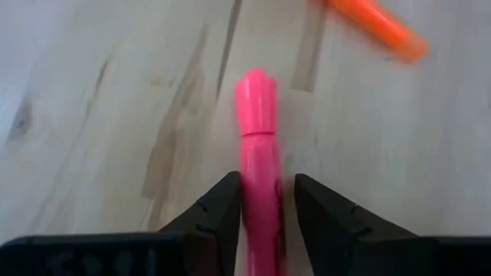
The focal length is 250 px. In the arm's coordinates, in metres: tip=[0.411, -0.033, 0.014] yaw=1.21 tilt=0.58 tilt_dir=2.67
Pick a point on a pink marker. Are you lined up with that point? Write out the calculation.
Pink marker: pixel (258, 146)
Going straight down, the gripper lands at: (270, 183)
Gap right in the image ≈ -0.007 m
Gap up in the image ≈ 0.015 m
Image right, in the arm's axes = (cos(yaw), sin(yaw)) = (cos(1.21), sin(1.21)) = (0.353, 0.936)
Image up, in the arm's axes = (-sin(yaw), cos(yaw)) = (-0.936, 0.353)
Move = gap right × image right + gap up × image up = -0.007 × (0.353, 0.936) + 0.015 × (-0.936, 0.353) = (-0.017, -0.001) m
Goal = tip + move = (0.411, -0.033) + (-0.017, -0.001) = (0.394, -0.034) m
Length of the move = √((-0.017)² + (-0.001)²) = 0.017 m
Lined up (within 0.02 m)? 0.017 < 0.02, so yes
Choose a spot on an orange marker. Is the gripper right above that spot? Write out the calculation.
Orange marker: pixel (377, 23)
Going straight down, the gripper lands at: (270, 183)
Gap right in the image ≈ 0.052 m
Gap up in the image ≈ 0.075 m
Image right, in the arm's axes = (cos(yaw), sin(yaw)) = (cos(1.21), sin(1.21)) = (0.353, 0.936)
Image up, in the arm's axes = (-sin(yaw), cos(yaw)) = (-0.936, 0.353)
Move = gap right × image right + gap up × image up = 0.052 × (0.353, 0.936) + 0.075 × (-0.936, 0.353) = (-0.052, 0.075) m
Goal = tip + move = (0.411, -0.033) + (-0.052, 0.075) = (0.359, 0.042) m
Length of the move = √((-0.052)² + 0.075²) = 0.091 m
Lined up (within 0.02 m)? 0.091 ≥ 0.02, so no
